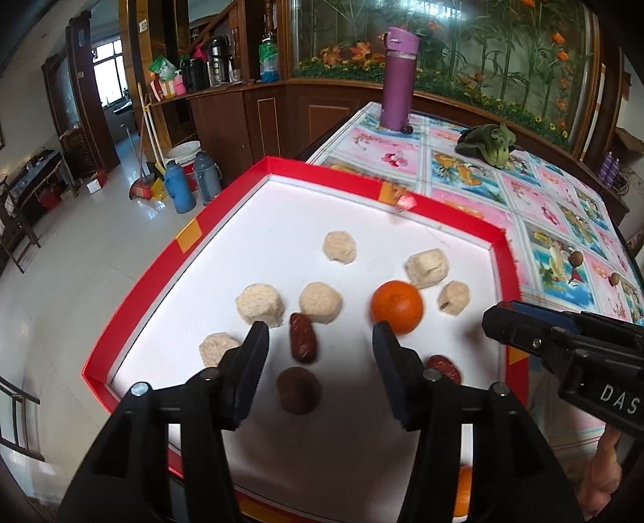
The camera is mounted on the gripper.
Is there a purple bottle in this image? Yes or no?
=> Yes.
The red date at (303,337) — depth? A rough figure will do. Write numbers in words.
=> Thirteen centimetres.
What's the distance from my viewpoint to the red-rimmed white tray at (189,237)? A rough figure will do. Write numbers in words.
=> Seventeen centimetres.
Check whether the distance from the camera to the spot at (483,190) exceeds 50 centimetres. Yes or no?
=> No.
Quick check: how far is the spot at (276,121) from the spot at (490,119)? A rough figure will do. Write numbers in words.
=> One hundred fifteen centimetres.
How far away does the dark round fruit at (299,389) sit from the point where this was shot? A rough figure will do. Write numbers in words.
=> Eleven centimetres.
